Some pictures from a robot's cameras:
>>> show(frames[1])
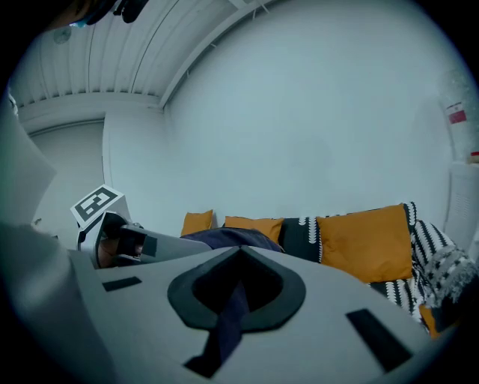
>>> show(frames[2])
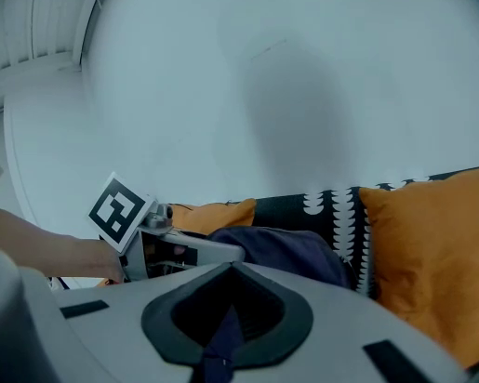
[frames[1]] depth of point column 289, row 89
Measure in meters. The depth is 0.607m.
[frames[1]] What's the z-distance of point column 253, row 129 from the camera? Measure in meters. 0.839m, roughly.
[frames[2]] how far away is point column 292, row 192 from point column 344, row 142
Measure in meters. Straight line: 0.189m.
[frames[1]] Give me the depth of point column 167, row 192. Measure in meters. I'd say 1.584m.
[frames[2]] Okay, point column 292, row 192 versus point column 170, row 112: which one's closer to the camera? I'd say point column 292, row 192.
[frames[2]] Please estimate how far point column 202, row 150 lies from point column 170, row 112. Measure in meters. Just about 0.218m.
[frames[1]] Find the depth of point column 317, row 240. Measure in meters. About 0.618m.
